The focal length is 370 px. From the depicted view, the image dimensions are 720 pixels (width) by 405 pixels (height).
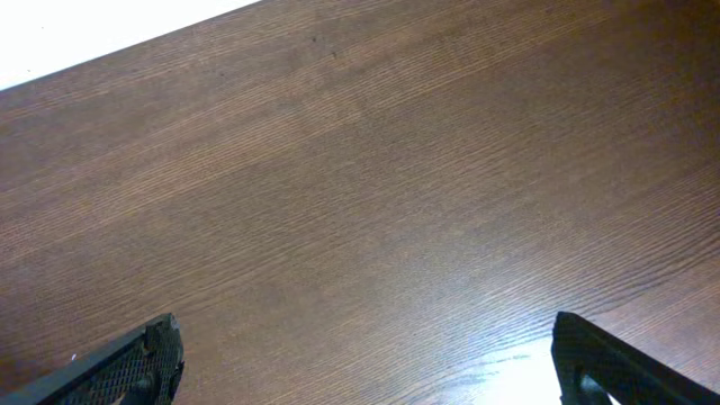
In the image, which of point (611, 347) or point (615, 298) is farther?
point (615, 298)

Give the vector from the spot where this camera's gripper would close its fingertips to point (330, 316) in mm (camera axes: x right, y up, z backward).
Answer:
(-24, -70, -238)

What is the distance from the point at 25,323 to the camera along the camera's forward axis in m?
0.308

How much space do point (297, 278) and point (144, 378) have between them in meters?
0.256

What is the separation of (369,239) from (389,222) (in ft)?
0.083

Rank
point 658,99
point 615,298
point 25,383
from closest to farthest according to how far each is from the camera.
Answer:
point 25,383 < point 615,298 < point 658,99

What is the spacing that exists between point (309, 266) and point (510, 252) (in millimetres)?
194

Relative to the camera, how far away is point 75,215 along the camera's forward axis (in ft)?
1.056

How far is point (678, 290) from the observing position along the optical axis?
0.368m

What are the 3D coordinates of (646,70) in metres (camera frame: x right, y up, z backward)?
(0.316, 0.143, -0.395)

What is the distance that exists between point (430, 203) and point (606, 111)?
21.9cm

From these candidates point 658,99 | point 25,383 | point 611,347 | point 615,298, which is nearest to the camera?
point 611,347

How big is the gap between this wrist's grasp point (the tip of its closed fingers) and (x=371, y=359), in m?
0.261

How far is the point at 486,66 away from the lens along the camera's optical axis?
0.377m

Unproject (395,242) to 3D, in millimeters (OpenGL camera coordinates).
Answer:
(37, -39, -346)

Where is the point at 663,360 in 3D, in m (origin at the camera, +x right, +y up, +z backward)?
(0.303, -0.158, -0.357)

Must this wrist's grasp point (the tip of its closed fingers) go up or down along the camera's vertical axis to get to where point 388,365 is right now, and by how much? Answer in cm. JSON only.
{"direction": "down", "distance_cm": 11.5}

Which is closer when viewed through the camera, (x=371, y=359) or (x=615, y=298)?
(x=371, y=359)

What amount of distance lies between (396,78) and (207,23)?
0.193 m

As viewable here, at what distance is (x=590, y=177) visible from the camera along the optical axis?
0.373 m

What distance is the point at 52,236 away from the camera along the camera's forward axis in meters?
0.318

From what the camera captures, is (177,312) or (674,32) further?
(674,32)

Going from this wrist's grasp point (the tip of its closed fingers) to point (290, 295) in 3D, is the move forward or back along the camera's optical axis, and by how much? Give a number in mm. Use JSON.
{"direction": "forward", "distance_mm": 237}

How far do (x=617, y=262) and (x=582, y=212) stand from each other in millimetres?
61

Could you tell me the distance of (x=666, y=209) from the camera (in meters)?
0.377

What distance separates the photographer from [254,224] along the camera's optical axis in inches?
13.22

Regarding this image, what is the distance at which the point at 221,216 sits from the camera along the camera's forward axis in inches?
13.14
